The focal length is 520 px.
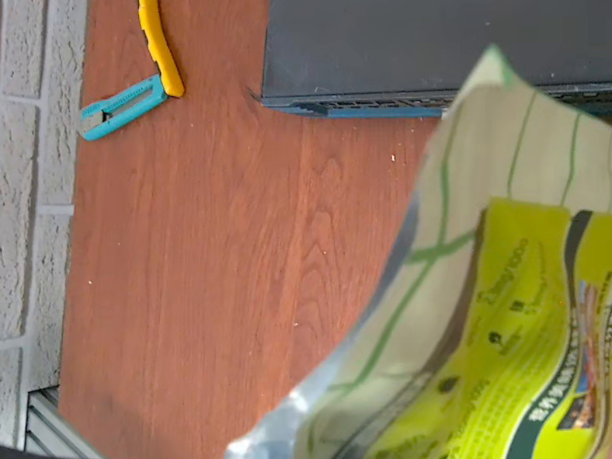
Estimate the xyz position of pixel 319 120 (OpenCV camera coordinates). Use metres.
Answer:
(0.011, -0.070, 0.359)

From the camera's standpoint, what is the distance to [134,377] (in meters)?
0.514

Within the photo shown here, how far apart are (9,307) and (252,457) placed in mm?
640

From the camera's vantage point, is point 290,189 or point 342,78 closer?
point 342,78

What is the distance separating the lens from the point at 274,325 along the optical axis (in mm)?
384

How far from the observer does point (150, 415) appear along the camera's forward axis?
0.495m

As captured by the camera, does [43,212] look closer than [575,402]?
No

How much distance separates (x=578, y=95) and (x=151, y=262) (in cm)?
39.2

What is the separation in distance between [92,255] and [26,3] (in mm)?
273

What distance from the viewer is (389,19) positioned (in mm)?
269

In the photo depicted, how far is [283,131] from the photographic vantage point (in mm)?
383

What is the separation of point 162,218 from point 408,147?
0.262 m

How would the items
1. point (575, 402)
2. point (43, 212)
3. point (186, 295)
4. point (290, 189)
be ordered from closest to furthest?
point (575, 402)
point (290, 189)
point (186, 295)
point (43, 212)

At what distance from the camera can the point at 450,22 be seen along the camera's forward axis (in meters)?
0.245

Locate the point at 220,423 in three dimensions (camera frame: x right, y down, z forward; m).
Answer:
(-0.065, 0.143, 0.425)

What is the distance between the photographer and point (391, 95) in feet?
0.881

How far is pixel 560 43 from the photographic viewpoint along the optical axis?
0.210 metres
